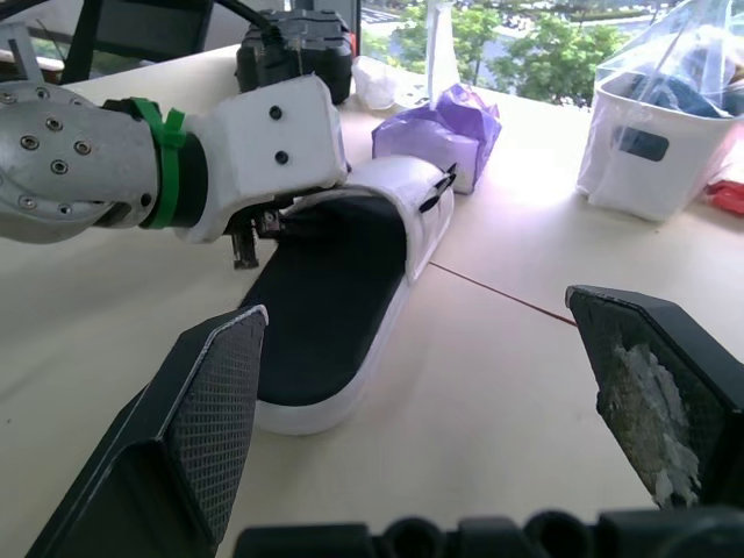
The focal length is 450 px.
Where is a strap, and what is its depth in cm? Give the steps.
Location: (169, 134)
Edges: (159, 112), (170, 223)
Apparent size = sqrt((170 - 159)^2 + (223 - 112)^2) = 112 px
Physical size ≈ 4.7 cm
Depth = focal length * physical size / apparent size = 450 * 4.7 / 112 = 18.9 cm
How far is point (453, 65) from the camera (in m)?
0.41
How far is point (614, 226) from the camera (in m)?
0.36
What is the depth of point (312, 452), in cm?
19.7
